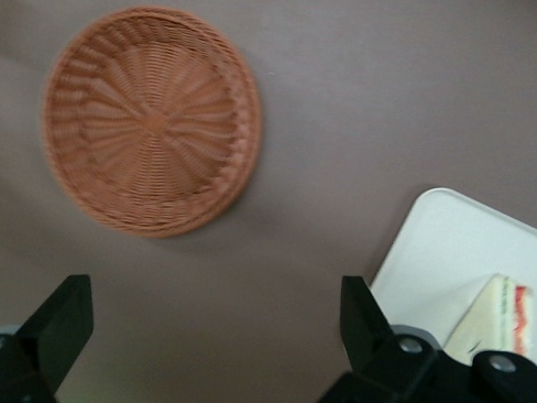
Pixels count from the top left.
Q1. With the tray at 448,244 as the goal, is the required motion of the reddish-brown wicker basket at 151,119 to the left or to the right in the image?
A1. right

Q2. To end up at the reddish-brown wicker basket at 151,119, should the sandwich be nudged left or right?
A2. left

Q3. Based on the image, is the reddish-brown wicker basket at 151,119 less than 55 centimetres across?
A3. yep

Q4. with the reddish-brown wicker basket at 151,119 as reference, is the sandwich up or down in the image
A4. down

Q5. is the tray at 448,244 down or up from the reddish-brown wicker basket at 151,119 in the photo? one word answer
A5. down

